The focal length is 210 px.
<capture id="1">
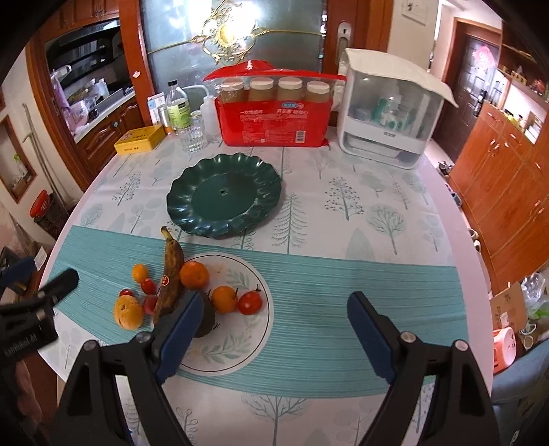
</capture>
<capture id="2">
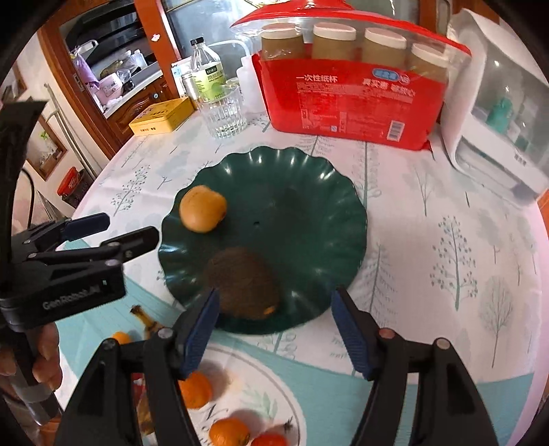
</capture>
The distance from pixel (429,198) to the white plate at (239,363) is 32.1 cm.
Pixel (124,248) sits 11.1 cm from the camera.
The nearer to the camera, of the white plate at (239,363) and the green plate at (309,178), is the white plate.
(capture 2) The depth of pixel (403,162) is 27.6 cm.
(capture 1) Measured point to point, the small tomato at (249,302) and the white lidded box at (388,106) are 53.5 cm apart.
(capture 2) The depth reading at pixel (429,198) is 23.8 cm.
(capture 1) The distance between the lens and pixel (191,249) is 36.2 cm.
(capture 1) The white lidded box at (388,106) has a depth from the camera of 39.4 cm.
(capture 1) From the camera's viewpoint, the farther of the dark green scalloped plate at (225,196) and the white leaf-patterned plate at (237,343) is the dark green scalloped plate.
